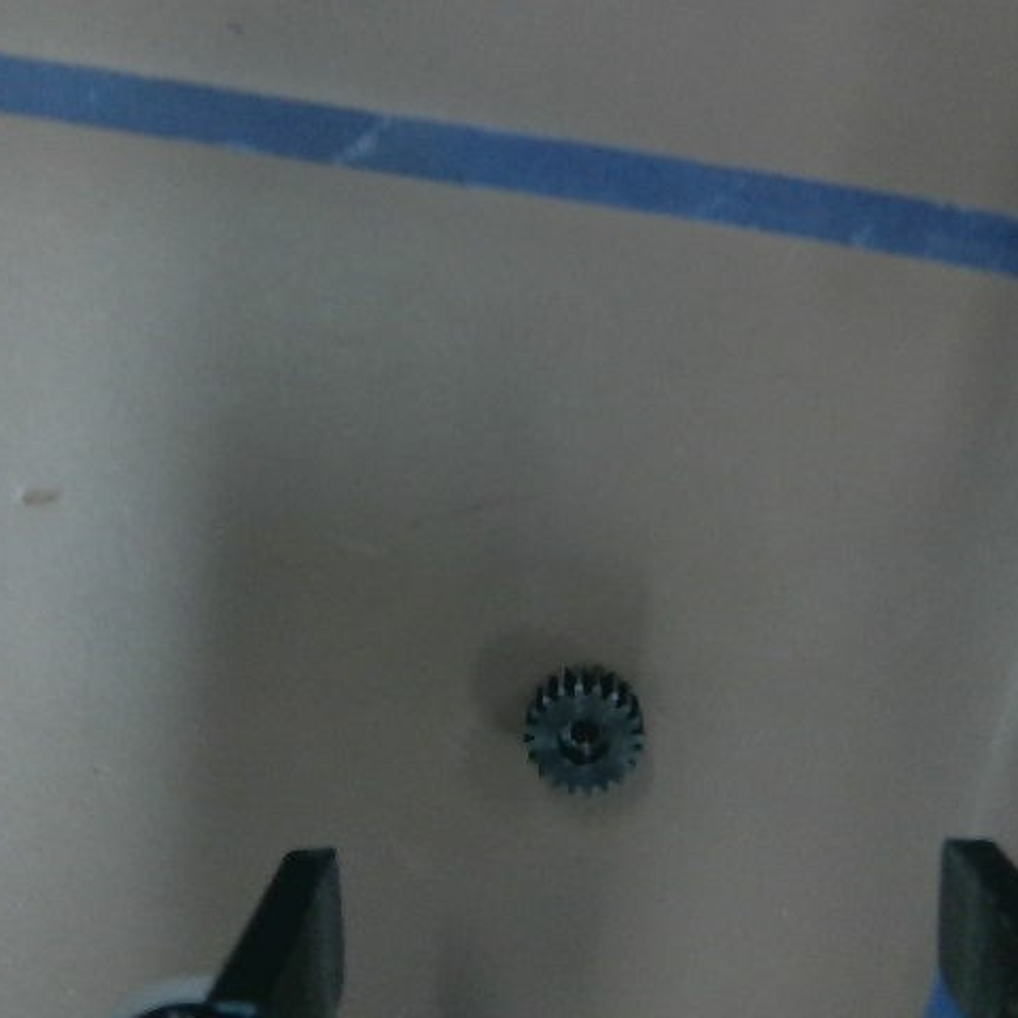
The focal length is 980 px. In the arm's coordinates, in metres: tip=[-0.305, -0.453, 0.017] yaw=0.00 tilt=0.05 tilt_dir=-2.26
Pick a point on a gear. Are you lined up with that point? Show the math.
Gear: at (586, 730)
Going straight down, the gripper lands at: (627, 783)
Offset right in the picture: about -0.008 m
Offset up in the picture: about 0.014 m
Picture right, in the arm's axes = (cos(yaw), sin(yaw)) = (cos(0.00), sin(0.00)) = (1.000, 0.000)
Picture up, in the arm's axes = (-sin(yaw), cos(yaw)) = (0.000, 1.000)
Move = offset right * picture right + offset up * picture up = -0.008 * (1.000, 0.000) + 0.014 * (0.000, 1.000) = (-0.008, 0.014) m
Goal = tip + move = (-0.305, -0.453) + (-0.008, 0.014) = (-0.313, -0.439) m
Distance to move = sqrt((-0.008)^2 + 0.014^2) = 0.016 m
Lined up (within 0.02 m)? 0.016 < 0.02, so yes
